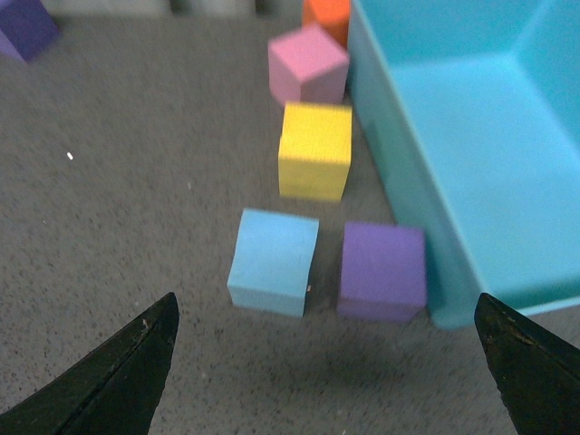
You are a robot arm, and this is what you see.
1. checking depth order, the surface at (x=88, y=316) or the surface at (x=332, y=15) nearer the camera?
The surface at (x=88, y=316)
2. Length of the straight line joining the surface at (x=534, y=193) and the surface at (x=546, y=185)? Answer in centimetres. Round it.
2 centimetres
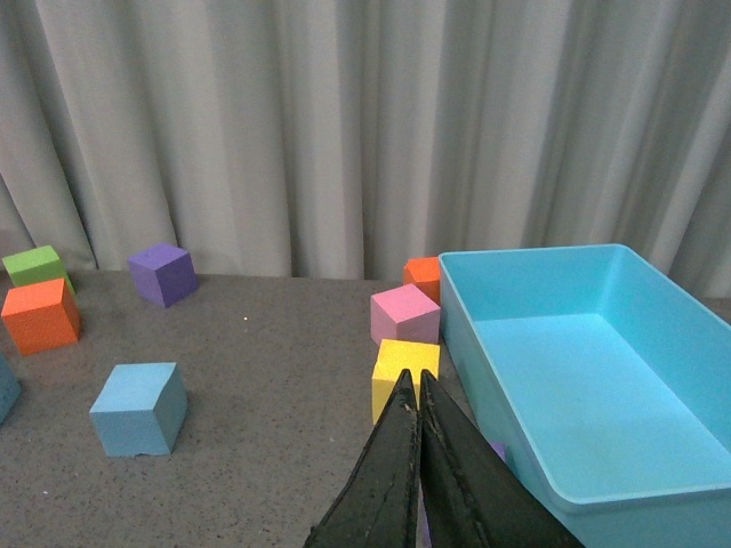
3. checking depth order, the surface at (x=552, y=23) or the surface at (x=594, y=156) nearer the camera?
The surface at (x=552, y=23)
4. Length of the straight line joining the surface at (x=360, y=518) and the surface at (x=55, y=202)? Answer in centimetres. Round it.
74 centimetres
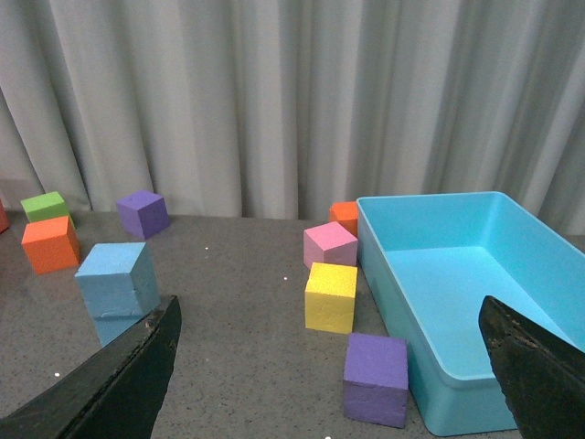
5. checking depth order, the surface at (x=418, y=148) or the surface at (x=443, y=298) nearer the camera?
The surface at (x=443, y=298)
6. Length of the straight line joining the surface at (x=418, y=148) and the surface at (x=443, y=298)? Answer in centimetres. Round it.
27 centimetres
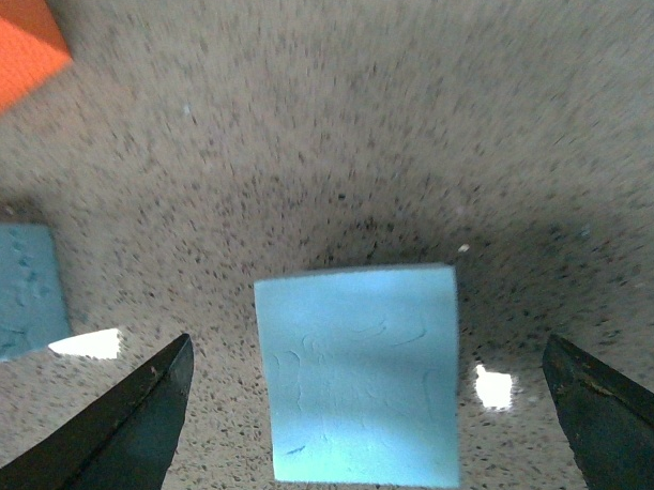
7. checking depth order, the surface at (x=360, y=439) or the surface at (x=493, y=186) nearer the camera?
The surface at (x=360, y=439)
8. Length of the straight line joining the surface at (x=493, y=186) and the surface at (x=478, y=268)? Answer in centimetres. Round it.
3 centimetres
